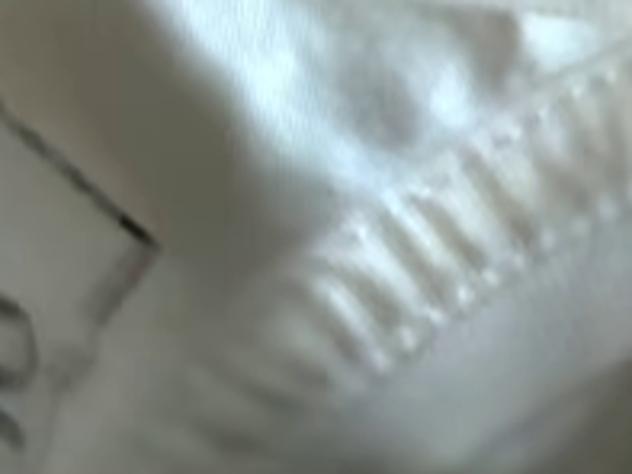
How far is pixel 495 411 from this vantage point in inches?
4.31

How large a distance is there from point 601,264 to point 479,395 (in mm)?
19

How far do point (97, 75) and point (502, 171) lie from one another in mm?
50

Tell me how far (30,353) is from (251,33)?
0.045 meters

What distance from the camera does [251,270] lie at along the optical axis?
0.119 metres

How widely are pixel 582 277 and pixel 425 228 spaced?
1.7 cm

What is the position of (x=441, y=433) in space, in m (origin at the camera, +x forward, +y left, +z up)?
(0.111, -0.014, -0.021)

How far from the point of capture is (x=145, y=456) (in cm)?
11.9

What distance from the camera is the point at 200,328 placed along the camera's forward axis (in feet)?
0.394

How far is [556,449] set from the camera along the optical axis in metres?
0.109

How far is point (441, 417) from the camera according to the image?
0.110 meters

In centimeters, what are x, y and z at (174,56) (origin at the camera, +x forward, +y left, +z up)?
(12.4, 1.6, 2.1)

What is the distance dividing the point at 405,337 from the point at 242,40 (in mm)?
39

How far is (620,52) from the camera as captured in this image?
0.108m

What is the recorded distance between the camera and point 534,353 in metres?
0.108

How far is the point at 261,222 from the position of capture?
4.72 inches

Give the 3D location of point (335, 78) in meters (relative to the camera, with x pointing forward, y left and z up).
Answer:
(0.118, -0.002, 0.017)

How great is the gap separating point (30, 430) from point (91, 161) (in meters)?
0.032
